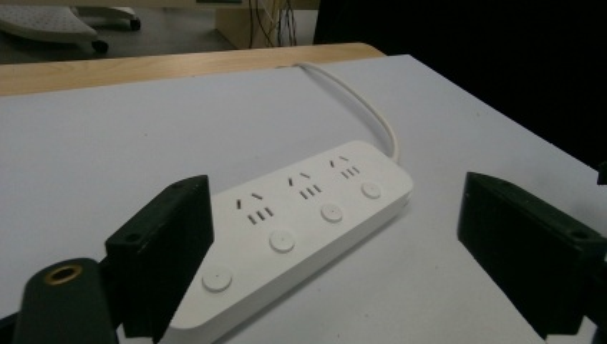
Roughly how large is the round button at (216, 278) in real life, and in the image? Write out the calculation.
Real span ≈ 1.4 cm
Edges: (202, 278), (231, 278)
Span in pixels = 231 - 202 = 29 px
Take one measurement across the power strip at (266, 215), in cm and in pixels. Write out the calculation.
Real span ≈ 7.1 cm
Edges: (244, 183), (307, 276)
Span in pixels = sqrt((307 - 244)^2 + (276 - 183)^2) = 112 px
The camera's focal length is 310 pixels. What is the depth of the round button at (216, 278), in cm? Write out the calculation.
Depth = focal length * real span / span in pixels = 310 * 1.4 / 29 = 15.0 cm
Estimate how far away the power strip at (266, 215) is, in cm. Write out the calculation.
Depth = focal length * real span / span in pixels = 310 * 7.1 / 112 = 19.7 cm
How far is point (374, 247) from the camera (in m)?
0.232
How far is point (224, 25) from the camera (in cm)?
186.2
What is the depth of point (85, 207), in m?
0.203
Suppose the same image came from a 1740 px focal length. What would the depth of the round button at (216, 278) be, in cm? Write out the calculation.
Depth = focal length * real span / span in pixels = 1740 * 1.4 / 29 = 84.0 cm
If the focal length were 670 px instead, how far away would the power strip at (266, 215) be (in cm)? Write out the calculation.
Depth = focal length * real span / span in pixels = 670 * 7.1 / 112 = 42.5 cm
